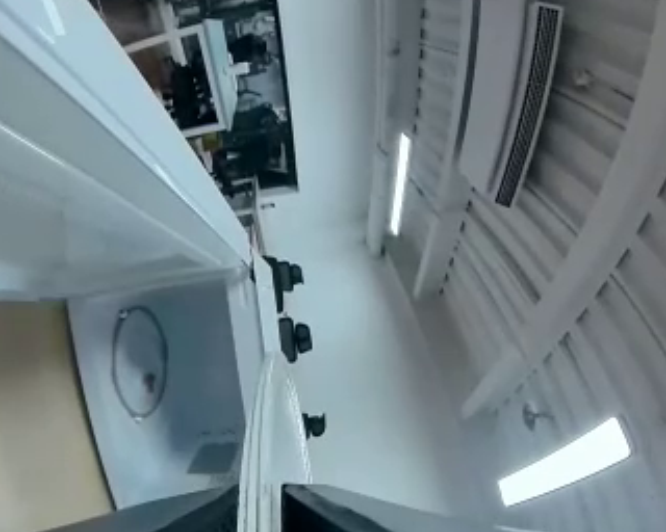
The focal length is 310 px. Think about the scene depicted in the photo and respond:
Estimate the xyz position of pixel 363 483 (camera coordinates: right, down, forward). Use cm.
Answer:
(34.8, 195.3, 246.5)

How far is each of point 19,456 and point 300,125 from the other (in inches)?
172.23

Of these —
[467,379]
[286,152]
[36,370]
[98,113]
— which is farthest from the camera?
[286,152]

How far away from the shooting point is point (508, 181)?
2.259 m

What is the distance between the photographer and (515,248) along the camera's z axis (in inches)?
104.48

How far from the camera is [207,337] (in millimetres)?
554

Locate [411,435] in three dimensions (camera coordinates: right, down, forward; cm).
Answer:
(82.3, 162.3, 281.6)

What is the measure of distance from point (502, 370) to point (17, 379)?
2.905 metres

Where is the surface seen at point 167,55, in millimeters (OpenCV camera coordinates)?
(-1481, -2147, 2624)

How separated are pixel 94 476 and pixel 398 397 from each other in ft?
10.541

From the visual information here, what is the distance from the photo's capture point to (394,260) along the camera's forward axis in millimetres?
4639

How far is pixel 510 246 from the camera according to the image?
8.892 ft

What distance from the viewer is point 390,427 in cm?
288.8

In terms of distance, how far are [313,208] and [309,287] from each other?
1.288 meters

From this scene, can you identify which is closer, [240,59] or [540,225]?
[540,225]

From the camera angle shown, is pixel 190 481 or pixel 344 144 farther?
pixel 344 144

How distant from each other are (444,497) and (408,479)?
1.224 feet

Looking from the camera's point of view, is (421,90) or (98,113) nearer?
(98,113)

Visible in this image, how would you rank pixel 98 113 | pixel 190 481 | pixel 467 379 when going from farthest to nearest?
pixel 467 379
pixel 190 481
pixel 98 113

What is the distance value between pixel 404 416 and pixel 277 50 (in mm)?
4269

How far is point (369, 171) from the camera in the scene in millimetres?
4554

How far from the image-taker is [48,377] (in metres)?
0.255

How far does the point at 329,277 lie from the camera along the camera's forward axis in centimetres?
439.3
